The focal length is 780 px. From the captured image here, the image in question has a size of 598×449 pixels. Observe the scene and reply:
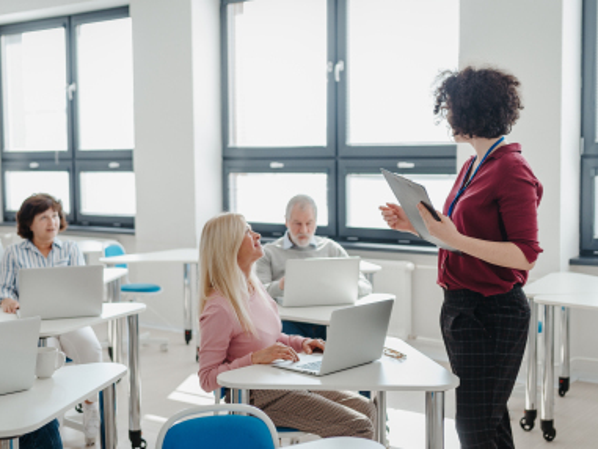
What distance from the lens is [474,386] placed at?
7.28 ft

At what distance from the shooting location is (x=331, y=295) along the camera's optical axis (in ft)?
11.5

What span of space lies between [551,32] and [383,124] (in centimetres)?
144

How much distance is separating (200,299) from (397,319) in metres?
2.76

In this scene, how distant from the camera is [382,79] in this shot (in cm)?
549

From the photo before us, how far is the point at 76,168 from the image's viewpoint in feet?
23.5

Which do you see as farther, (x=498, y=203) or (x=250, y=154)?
(x=250, y=154)

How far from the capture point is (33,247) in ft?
13.0

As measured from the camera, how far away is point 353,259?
3.47 meters

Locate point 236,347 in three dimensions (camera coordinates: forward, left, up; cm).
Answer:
(264, 21, -42)

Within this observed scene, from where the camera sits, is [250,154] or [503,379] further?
[250,154]

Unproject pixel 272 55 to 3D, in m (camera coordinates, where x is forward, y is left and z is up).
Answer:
(6.01, 0.21, 1.30)

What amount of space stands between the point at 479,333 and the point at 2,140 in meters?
6.64

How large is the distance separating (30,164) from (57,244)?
3.72 m

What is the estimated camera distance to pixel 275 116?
609 cm

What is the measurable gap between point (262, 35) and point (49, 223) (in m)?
2.73

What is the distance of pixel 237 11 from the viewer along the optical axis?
6.19 meters

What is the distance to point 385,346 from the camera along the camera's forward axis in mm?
2734

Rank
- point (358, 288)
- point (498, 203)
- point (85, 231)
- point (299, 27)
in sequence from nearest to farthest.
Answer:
point (498, 203) → point (358, 288) → point (299, 27) → point (85, 231)

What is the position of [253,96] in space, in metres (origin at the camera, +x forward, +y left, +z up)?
(6.17, 0.36, 1.01)

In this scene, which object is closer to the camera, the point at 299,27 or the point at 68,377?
the point at 68,377

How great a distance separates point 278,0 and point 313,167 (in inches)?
51.3

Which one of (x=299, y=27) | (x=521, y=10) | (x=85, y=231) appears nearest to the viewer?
(x=521, y=10)
